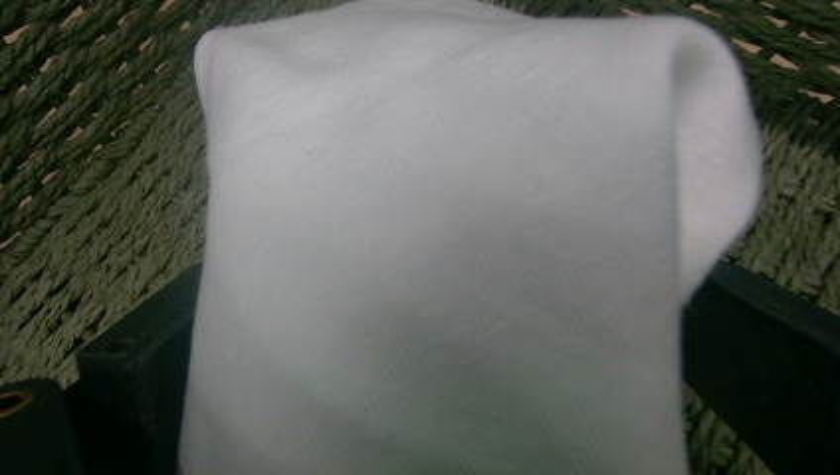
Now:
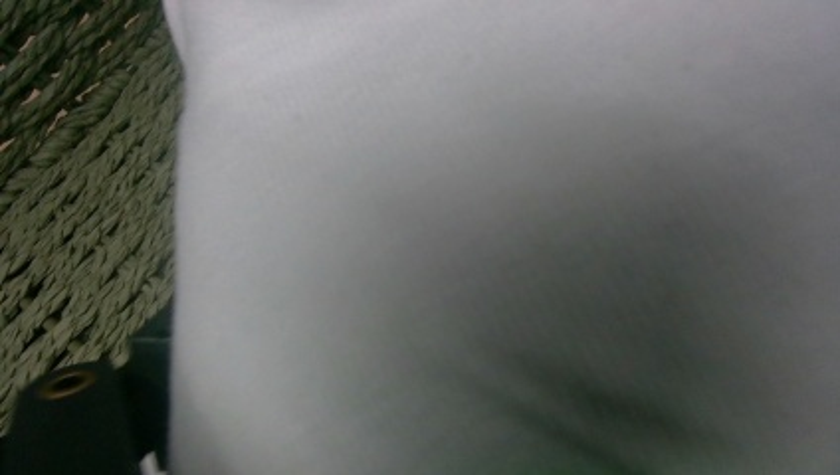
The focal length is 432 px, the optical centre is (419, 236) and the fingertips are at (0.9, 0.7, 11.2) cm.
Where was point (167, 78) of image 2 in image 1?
[191, 115]
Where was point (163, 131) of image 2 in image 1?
[188, 162]
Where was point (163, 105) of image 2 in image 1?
[188, 139]
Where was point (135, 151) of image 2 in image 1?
[163, 180]
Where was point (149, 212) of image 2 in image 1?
[176, 234]
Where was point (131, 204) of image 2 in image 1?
[160, 227]
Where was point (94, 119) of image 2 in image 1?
[125, 152]
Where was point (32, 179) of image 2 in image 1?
[70, 205]
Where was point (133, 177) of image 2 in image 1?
[162, 203]
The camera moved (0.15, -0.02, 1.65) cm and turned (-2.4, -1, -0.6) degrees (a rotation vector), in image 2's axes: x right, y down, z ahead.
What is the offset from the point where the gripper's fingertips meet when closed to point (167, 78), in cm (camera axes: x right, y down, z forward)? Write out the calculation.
In image 1: (191, 115)
Lens distortion: small
With the camera's turn undone = (191, 115) rotated by (2.4, 1, 0.6) degrees = (199, 94)
Disparity in x = 199 − 167 = 32 px
Pixels from centre = 199 − 419 = -220 px
Depth = (focal length × move right − pixels from centre × move ahead) / disparity = (432 × 0.15 − (-220) × 1.65) / 32 = (64.8 − (-363)) / 32 = 427.8 / 32 = 13.4 cm
Right of the camera = (x − centre x) × depth / focal length = (167 − 419) × 13.4 / 432 = -7.8 cm
Down from the camera = (y − centre y) × depth / focal length = (78 − 236) × 13.4 / 432 = -4.9 cm
From the fingertips = (right, down, depth) − fingertips = (-7.8, -4.9, 13.4) − (0.9, 0.7, 11.2) = (-8.7, -5.6, 2.2) cm
Between the fingers? no
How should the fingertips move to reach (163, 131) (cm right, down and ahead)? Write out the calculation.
In image 1: (188, 162)
Lens distortion: small
With the camera's turn undone = (188, 162) rotated by (2.4, 1, 0.6) degrees = (197, 142)
Disparity in x = 197 − 163 = 34 px
Pixels from centre = 197 − 419 = -222 px
Depth = (focal length × move right − pixels from centre × move ahead) / disparity = (432 × 0.15 − (-222) × 1.65) / 34 = (64.8 − (-366.3)) / 34 = 431.1 / 34 = 12.7 cm
Right of the camera = (x − centre x) × depth / focal length = (163 − 419) × 12.7 / 432 = -7.5 cm
Down from the camera = (y − centre y) × depth / focal length = (131 − 236) × 12.7 / 432 = -3.1 cm
From the fingertips = (right, down, depth) − fingertips = (-7.5, -3.1, 12.7) − (0.9, 0.7, 11.2) = (-8.4, -3.8, 1.5) cm
Between the fingers? no
